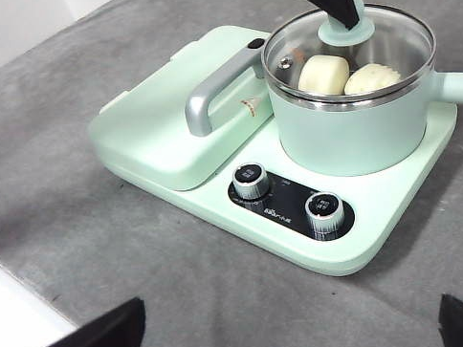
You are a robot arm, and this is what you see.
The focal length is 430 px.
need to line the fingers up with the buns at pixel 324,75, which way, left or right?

right

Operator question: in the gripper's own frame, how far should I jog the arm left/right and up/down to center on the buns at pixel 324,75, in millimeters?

right 31 mm, up 40 mm

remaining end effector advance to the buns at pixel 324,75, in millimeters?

328 mm

